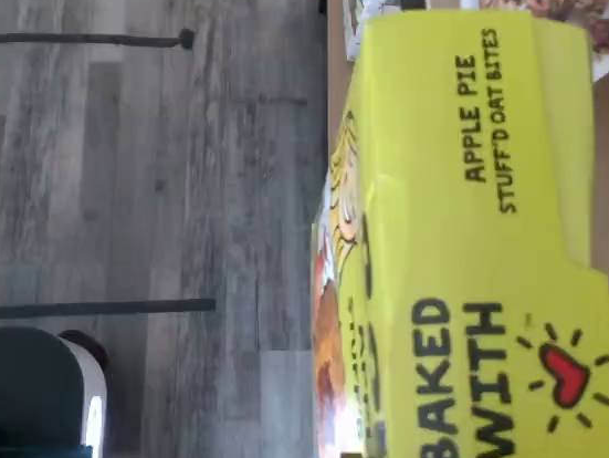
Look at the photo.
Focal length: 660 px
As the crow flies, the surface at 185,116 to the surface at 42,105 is 236 mm.
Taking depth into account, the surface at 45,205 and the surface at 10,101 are 198 mm apart.
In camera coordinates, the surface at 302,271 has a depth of 1048 mm.
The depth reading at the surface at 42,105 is 1111 mm.
